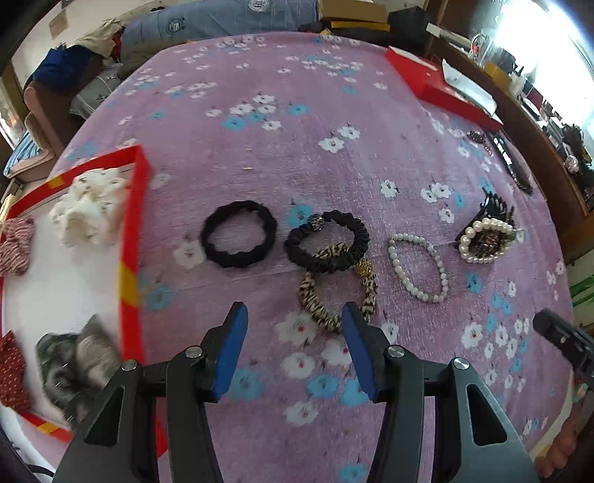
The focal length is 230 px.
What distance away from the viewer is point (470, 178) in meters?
0.23

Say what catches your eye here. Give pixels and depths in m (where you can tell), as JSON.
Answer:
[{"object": "red tray", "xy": [130, 238], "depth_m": 0.142}, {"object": "pink flowered cover", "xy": [297, 130], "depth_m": 0.224}, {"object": "zebra-print hair tie", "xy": [336, 294]}]

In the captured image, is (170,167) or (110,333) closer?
(110,333)

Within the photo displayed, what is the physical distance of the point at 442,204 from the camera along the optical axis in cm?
20.2

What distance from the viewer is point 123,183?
0.15 metres

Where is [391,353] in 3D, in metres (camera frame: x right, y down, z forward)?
(0.035, 0.039, 0.073)

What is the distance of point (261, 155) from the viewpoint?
204 mm

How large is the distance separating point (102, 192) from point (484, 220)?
13.13 inches

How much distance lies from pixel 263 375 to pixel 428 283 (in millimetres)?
147

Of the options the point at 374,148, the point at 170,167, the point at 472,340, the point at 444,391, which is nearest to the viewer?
the point at 444,391

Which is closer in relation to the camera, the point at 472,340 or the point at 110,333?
the point at 110,333

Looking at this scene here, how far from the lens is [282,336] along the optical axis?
14.3 centimetres

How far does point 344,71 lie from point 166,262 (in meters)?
0.40

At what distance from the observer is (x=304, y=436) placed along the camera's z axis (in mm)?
115

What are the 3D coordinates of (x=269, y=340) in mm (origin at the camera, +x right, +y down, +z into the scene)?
(-17, 61, 141)

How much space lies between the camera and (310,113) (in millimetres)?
240

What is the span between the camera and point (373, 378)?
2.58 inches

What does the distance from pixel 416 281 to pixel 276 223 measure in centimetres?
12.2
